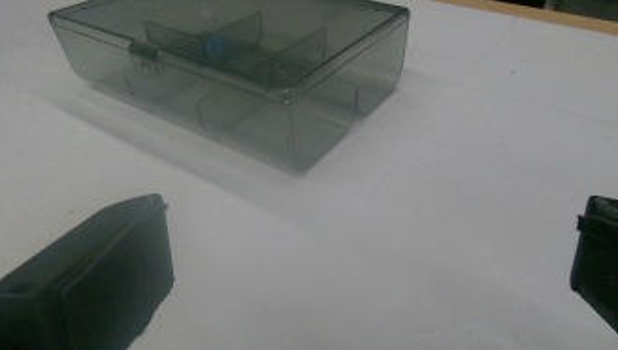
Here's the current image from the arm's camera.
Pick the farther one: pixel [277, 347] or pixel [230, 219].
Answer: pixel [230, 219]
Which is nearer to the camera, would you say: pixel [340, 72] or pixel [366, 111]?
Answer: pixel [340, 72]
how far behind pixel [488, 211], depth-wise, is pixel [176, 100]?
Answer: 0.044 metres
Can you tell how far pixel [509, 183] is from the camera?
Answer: 0.199 metres
